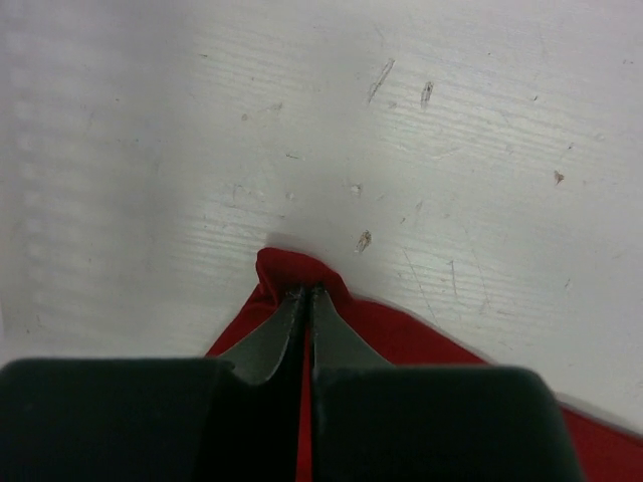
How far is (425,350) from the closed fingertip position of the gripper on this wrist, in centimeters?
5.2

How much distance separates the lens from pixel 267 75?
12.4cm

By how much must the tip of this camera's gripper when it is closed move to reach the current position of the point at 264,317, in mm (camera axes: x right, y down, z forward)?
(-16, 4, 4)

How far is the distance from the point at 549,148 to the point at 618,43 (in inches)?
1.33

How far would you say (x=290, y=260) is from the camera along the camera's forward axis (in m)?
0.146

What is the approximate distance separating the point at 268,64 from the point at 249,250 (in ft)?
0.211

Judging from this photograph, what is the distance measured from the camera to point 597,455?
0.172m

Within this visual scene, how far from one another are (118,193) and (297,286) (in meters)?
0.073

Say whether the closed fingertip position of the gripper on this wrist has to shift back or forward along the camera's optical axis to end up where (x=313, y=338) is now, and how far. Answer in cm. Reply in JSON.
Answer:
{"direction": "back", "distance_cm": 5.3}

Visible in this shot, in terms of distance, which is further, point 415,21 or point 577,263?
point 577,263

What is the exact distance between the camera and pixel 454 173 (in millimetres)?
133

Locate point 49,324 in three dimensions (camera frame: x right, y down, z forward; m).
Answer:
(-0.117, 0.034, 0.162)

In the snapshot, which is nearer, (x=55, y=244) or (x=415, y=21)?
(x=415, y=21)

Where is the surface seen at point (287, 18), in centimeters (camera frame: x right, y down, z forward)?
(-1.2, -6.8, 11.8)

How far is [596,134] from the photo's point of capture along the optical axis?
0.413ft

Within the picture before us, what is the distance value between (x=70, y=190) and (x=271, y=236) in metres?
0.074

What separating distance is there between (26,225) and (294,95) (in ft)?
0.369

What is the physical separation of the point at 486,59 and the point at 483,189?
0.041 metres

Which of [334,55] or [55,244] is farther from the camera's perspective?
[55,244]

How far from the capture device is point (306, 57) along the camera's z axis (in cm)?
12.2

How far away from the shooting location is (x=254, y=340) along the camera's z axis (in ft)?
0.306

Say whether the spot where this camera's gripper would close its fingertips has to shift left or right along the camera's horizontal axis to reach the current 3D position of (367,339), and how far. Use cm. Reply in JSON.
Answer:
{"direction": "right", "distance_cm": 2.4}

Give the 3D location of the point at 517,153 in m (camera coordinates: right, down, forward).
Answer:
(0.063, -0.030, 0.130)

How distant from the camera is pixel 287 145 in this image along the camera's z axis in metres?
0.132

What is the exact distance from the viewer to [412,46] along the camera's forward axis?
11.9 centimetres
